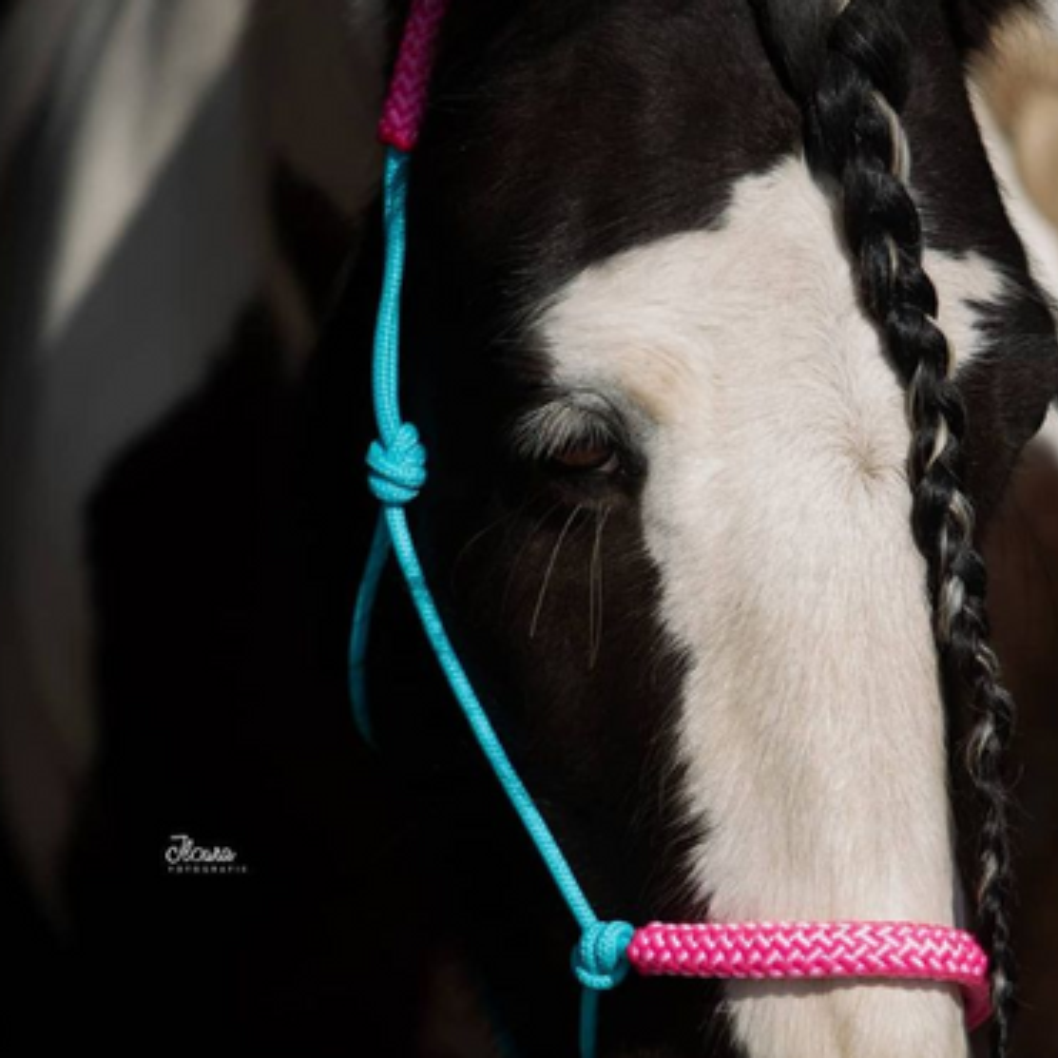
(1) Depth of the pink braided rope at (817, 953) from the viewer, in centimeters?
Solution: approx. 120.0 centimeters
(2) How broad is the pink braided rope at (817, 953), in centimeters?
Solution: approx. 2.3 centimeters
